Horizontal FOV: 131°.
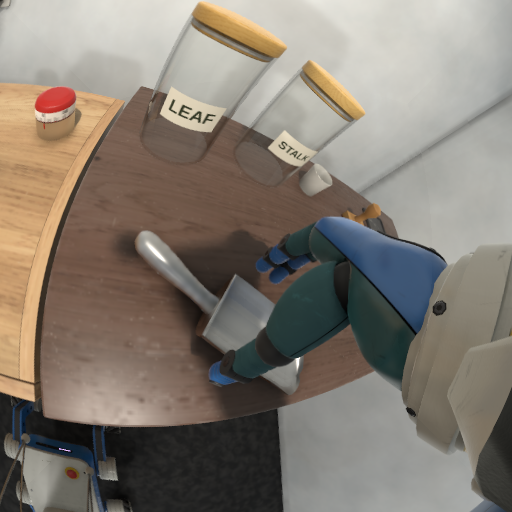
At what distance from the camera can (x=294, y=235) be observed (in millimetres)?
160

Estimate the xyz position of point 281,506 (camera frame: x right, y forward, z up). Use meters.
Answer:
(0.161, 0.764, -1.578)

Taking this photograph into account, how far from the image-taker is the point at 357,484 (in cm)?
54.2

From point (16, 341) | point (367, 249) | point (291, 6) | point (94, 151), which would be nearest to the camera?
point (367, 249)

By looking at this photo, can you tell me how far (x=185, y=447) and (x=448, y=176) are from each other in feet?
5.187

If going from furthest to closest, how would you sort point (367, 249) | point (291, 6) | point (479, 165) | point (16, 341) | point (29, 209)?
point (479, 165) > point (291, 6) > point (29, 209) > point (16, 341) > point (367, 249)

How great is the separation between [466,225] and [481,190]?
0.472 ft

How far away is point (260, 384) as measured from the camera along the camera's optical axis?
20.5 cm

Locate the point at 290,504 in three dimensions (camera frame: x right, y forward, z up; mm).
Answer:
(209, 741, -1507)

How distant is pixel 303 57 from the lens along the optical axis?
40.3 cm

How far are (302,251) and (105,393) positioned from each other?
190 mm

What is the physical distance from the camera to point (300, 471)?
803 millimetres

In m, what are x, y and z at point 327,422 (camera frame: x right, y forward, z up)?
(0.331, 0.802, -0.770)

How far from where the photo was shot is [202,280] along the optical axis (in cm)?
21.6

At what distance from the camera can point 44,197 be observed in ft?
0.560

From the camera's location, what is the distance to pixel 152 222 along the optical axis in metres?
0.206

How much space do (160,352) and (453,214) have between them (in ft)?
2.928

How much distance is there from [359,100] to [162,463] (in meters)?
1.592

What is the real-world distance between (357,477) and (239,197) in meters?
1.175

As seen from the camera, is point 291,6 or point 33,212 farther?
point 291,6

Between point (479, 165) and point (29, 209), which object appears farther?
point (479, 165)

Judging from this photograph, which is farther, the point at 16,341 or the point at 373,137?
the point at 373,137

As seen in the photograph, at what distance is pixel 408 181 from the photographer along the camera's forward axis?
72.5 cm
